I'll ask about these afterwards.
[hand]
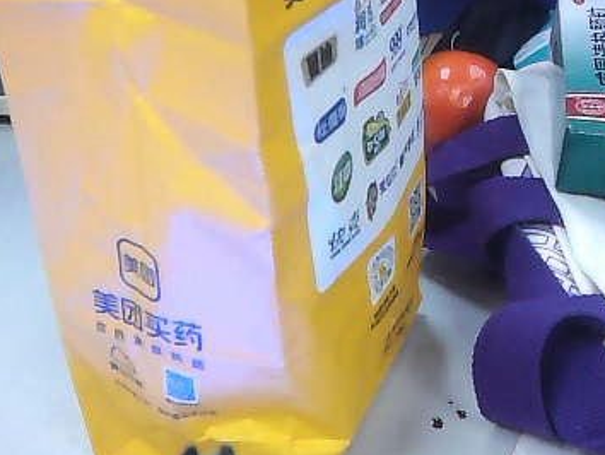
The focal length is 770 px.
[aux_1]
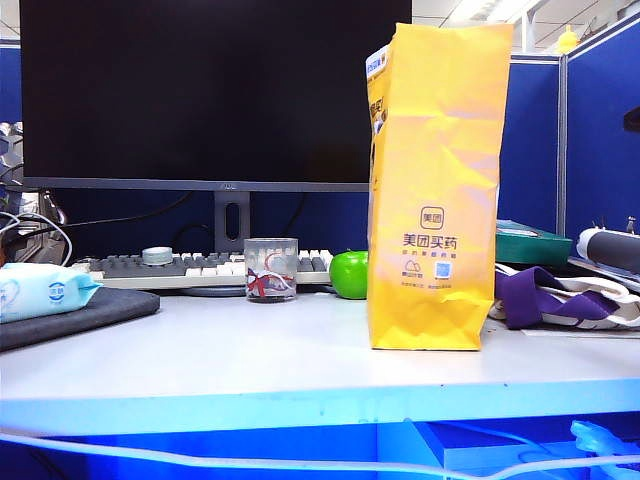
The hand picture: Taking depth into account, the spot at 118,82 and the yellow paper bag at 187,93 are 2.2 centimeters apart.
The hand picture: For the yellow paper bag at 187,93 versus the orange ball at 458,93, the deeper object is the orange ball.
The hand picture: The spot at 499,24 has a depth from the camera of 58.4 centimeters.
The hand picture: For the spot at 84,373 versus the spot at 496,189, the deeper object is the spot at 496,189.
